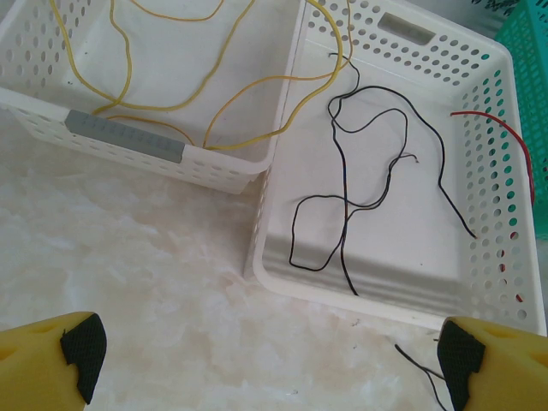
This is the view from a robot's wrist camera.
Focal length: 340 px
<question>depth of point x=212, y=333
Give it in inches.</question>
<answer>~11.1 in</answer>
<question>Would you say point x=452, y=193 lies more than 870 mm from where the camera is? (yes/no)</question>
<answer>no</answer>
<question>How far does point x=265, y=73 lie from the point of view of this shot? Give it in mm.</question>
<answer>~382 mm</answer>
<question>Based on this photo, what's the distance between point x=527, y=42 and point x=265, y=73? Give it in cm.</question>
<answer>~31.3 cm</answer>
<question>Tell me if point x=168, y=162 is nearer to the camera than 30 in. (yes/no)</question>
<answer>yes</answer>
